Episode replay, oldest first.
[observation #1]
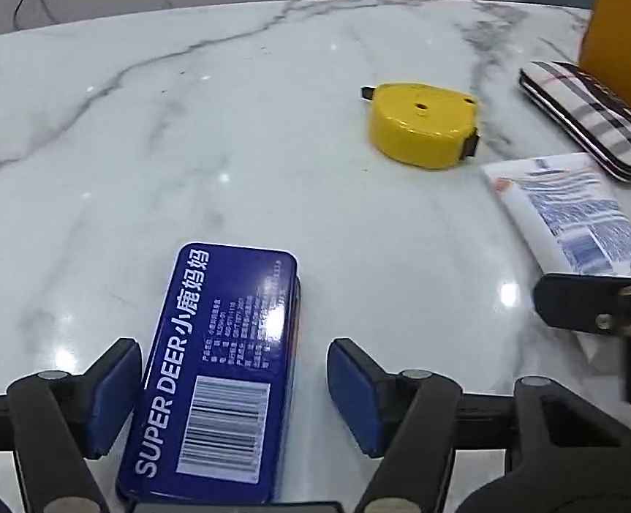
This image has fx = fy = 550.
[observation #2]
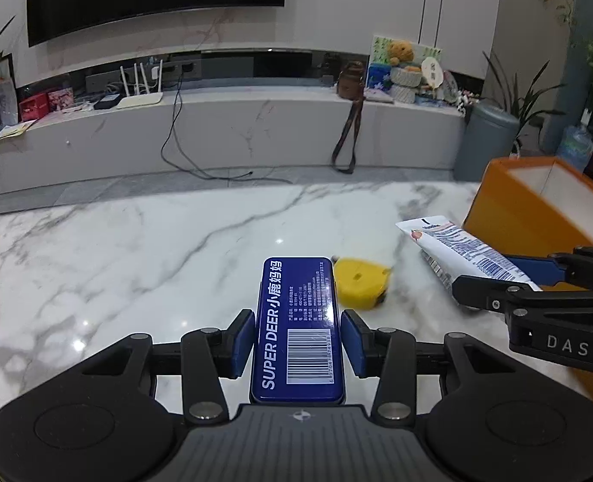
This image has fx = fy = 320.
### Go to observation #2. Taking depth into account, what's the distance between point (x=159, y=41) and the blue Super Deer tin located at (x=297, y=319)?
57.5 inches

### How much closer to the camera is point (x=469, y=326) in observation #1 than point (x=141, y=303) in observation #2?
3.1 inches

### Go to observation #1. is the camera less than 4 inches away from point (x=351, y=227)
No

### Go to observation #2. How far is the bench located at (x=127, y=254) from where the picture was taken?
12.2 inches

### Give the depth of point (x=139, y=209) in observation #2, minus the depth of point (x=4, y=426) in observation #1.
11.4 inches

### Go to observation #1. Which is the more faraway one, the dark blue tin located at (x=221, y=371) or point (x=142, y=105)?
Point (x=142, y=105)

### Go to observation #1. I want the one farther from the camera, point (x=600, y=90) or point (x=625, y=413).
Point (x=600, y=90)

